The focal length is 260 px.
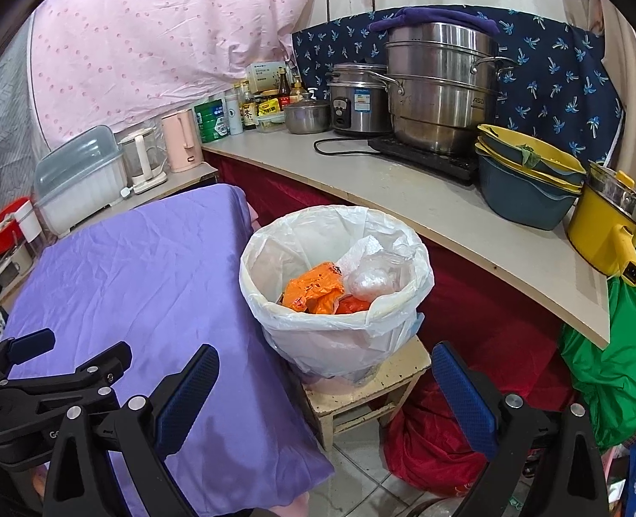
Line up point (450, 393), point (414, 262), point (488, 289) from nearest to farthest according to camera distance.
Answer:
point (450, 393), point (414, 262), point (488, 289)

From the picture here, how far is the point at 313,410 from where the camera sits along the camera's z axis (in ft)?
1.384

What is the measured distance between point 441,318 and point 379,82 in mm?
701

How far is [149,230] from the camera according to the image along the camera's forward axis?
495 mm

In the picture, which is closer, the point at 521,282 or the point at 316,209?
the point at 521,282

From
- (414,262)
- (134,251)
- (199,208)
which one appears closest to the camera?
(414,262)

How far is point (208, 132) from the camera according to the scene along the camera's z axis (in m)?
0.975

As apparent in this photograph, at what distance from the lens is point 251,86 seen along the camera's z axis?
42.59 inches

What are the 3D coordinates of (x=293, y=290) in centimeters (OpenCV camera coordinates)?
(-3.4, 4.5, 37.2)

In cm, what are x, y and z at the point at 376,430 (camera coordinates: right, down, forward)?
(20.3, 60.8, 77.6)

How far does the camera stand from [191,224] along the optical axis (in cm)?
49.4

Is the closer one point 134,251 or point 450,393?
point 450,393

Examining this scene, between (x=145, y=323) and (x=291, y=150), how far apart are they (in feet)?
1.961

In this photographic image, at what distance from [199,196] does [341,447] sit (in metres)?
0.905

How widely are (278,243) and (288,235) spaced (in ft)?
0.078

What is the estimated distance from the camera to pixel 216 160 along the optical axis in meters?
1.029

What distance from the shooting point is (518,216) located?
1.187 ft

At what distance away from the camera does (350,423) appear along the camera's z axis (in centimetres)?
59.8

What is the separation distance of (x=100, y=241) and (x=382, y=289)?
0.636 meters

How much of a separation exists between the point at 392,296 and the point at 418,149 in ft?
1.406

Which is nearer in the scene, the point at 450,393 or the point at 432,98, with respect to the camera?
the point at 450,393

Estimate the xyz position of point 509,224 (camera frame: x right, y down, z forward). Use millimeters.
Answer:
(334, -64, 370)

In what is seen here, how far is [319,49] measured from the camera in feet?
3.194
